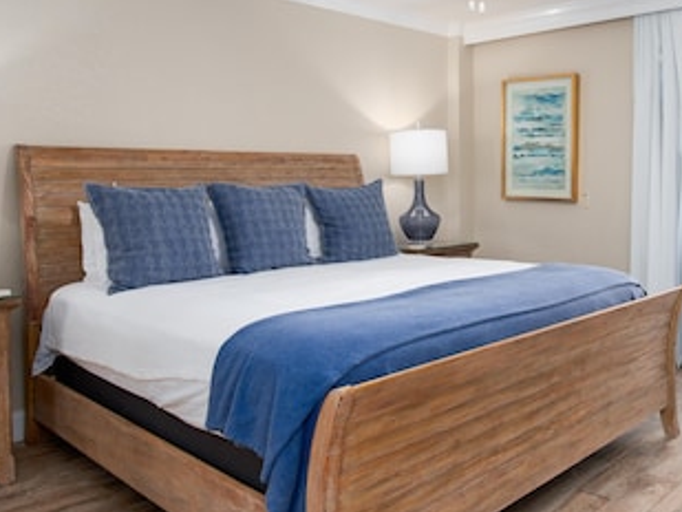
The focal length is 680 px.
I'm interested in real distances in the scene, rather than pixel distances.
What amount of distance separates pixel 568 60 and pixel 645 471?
2.97 m

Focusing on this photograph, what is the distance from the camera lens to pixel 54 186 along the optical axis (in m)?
3.51

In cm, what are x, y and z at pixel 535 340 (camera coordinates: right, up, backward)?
(66, -29, -224)

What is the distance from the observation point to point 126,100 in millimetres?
3798

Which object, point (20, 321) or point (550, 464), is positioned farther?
point (20, 321)

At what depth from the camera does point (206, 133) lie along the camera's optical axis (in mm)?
4076

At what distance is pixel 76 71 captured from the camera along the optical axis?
363 cm

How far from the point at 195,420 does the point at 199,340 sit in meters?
0.24

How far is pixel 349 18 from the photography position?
183 inches

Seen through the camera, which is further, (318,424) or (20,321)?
(20,321)

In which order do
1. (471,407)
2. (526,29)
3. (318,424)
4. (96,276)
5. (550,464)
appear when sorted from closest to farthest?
(318,424), (471,407), (550,464), (96,276), (526,29)

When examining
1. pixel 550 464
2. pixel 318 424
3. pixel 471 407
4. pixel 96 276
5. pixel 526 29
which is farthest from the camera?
pixel 526 29

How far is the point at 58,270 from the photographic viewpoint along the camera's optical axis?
11.6 ft

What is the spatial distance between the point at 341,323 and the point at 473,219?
139 inches

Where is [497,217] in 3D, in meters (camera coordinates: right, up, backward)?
(1.25, 0.31, -5.20)

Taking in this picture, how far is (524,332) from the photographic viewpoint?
2343mm

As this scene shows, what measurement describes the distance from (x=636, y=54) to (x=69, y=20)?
3.31 metres

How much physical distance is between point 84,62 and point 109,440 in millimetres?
1915

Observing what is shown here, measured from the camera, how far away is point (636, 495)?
8.33ft

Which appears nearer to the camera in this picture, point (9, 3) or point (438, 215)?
point (9, 3)

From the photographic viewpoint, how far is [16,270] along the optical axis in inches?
141

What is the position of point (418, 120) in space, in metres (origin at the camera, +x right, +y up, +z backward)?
(0.61, 1.05, -5.12)

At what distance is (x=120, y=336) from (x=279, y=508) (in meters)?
1.13
